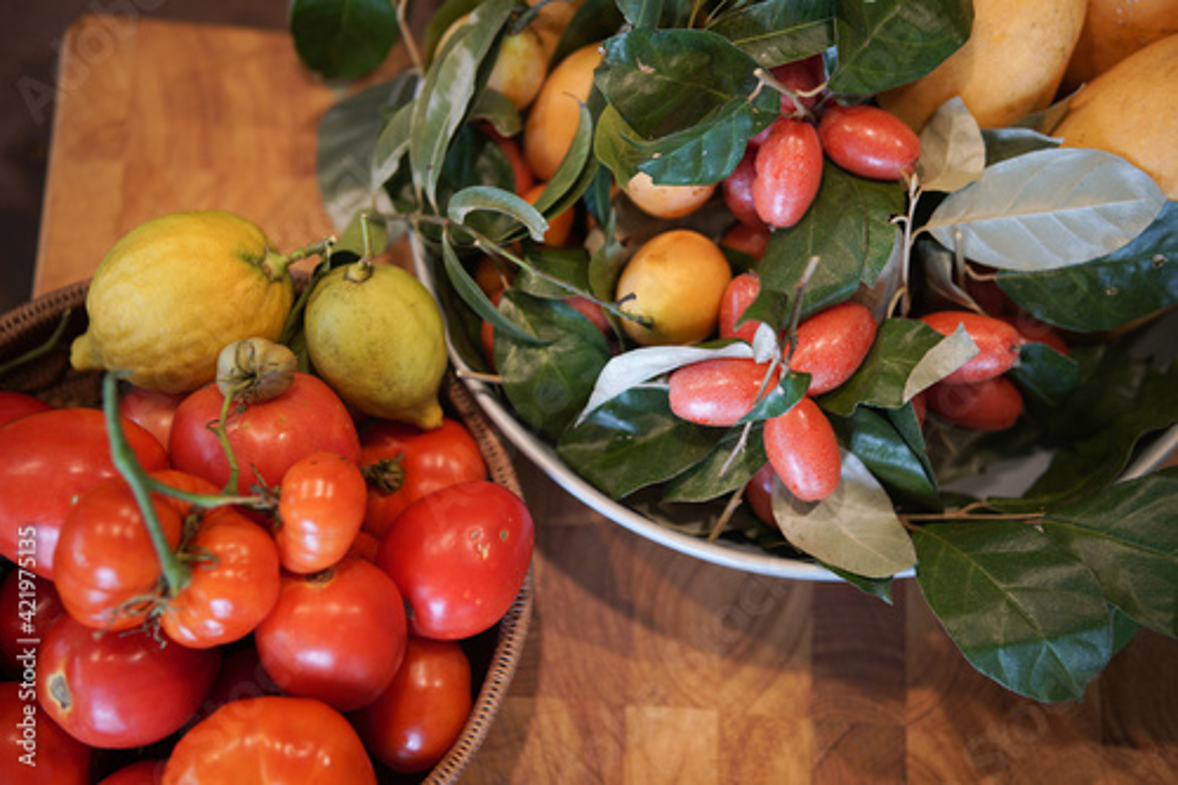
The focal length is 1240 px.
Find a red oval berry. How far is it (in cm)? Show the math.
Pixel: (788, 173)
Endpoints: (778, 227), (797, 121)
Size in the image = sqrt((797 - 778)^2 + (227 - 121)^2) = 108 px
Actual size ≈ 3.8 cm
Depth = focal length * actual size / size in the image = 1240 * 3.8 / 108 = 43.6 cm
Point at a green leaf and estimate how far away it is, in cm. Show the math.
Pixel: (1049, 210)
Endpoints: (924, 227), (1165, 194)
Size in the image = sqrt((1165 - 924)^2 + (227 - 194)^2) = 243 px
Actual size ≈ 8.9 cm
Depth = focal length * actual size / size in the image = 1240 * 8.9 / 243 = 45.4 cm
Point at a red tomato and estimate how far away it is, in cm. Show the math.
Pixel: (272, 746)
Endpoints: (173, 750), (361, 746)
Size in the image = sqrt((361 - 173)^2 + (750 - 746)^2) = 188 px
Actual size ≈ 5.6 cm
Depth = focal length * actual size / size in the image = 1240 * 5.6 / 188 = 36.9 cm
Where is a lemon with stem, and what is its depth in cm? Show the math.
Pixel: (184, 298)
Endpoints: (71, 357), (323, 243)
Size in the image = sqrt((323 - 71)^2 + (357 - 243)^2) = 277 px
Actual size ≈ 9.7 cm
Depth = focal length * actual size / size in the image = 1240 * 9.7 / 277 = 43.4 cm
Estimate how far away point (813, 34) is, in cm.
45.1
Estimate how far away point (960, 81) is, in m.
0.48
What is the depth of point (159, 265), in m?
0.43
